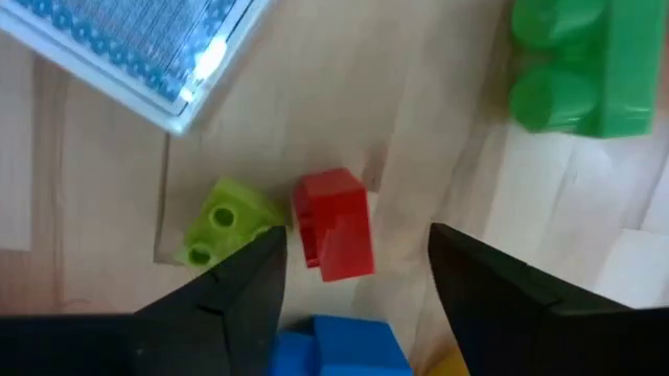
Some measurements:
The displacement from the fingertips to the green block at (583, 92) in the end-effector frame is 3.2 inches right, 1.7 inches up and 1.2 inches forward.
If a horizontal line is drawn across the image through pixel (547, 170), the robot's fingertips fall below it.
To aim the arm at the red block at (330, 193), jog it 0.4 inches left and 0.5 inches up.
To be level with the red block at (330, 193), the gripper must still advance 0.4 inches.
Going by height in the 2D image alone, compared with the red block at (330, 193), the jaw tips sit lower.
